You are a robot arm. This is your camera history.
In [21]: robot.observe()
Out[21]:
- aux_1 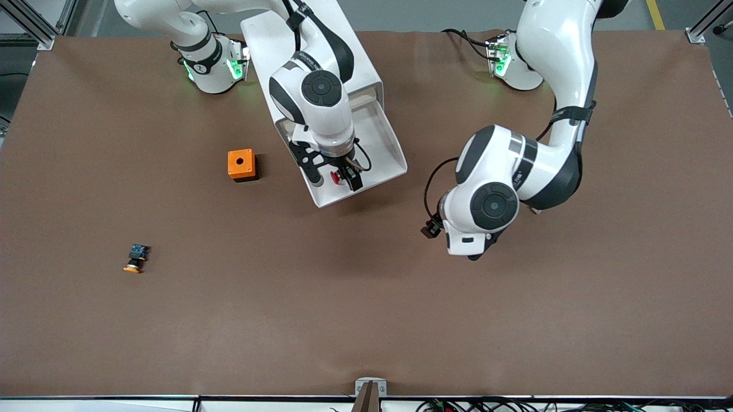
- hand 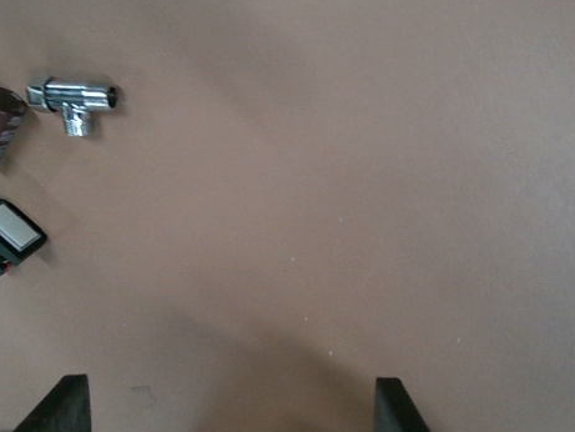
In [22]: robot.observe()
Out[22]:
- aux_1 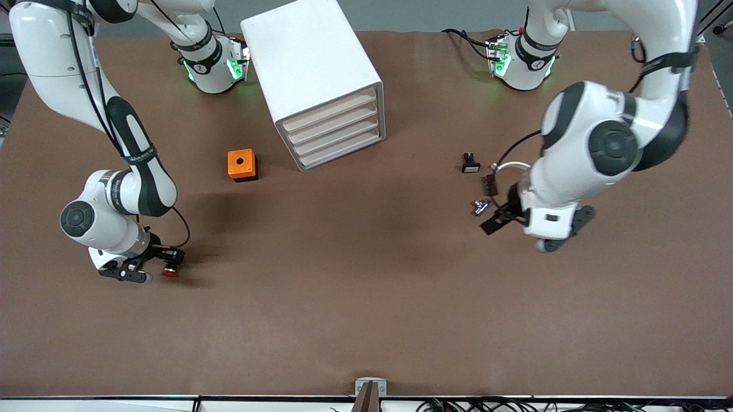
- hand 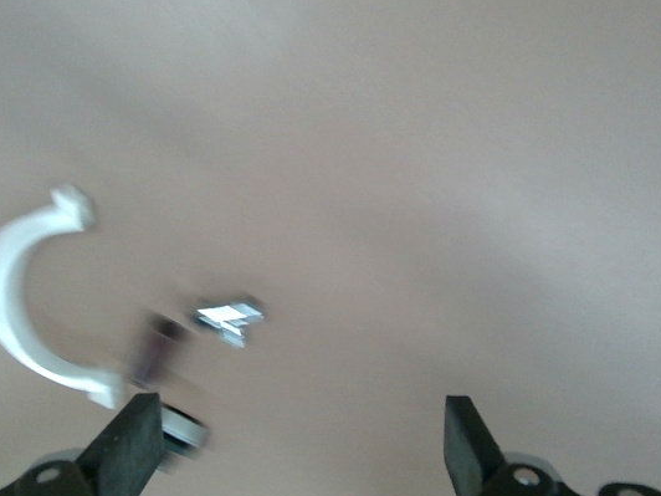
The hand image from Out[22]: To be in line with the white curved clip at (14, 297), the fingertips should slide 284 mm left.
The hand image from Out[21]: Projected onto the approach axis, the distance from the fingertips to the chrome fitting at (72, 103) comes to 172 mm.
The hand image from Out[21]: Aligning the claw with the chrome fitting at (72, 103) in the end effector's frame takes 117 mm left and 127 mm up.
